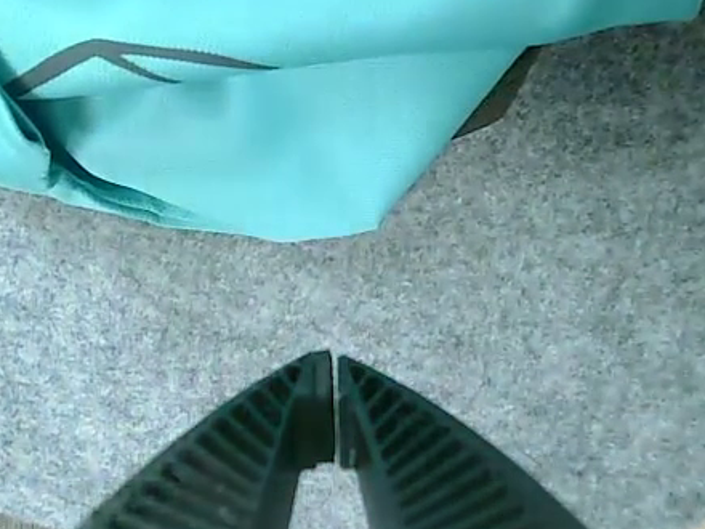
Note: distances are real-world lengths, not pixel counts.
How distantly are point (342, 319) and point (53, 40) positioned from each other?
0.122 metres

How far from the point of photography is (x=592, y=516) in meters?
0.244

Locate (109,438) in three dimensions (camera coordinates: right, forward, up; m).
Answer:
(-0.089, 0.271, -0.064)

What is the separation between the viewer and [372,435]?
0.360 ft

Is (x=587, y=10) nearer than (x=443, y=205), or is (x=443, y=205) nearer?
(x=587, y=10)

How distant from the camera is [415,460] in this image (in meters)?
0.103

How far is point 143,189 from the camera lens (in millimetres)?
212

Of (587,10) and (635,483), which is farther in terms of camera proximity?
(635,483)

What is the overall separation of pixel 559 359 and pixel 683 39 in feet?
0.332

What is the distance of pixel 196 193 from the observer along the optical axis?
0.211m

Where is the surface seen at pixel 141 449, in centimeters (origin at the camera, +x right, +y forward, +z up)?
(-7.7, 26.9, -6.7)

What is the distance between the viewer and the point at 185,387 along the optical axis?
259 millimetres

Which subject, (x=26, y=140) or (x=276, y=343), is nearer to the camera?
(x=26, y=140)

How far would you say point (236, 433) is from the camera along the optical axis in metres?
0.109

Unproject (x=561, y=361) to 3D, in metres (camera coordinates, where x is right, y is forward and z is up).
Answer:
(0.066, 0.231, -0.031)

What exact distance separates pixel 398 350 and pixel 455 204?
2.07 inches

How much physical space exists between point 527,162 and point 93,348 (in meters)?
0.163

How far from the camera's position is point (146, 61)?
0.165m

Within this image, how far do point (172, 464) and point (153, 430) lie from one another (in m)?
0.174

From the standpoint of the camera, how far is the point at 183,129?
19.2 centimetres

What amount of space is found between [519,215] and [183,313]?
0.386 feet
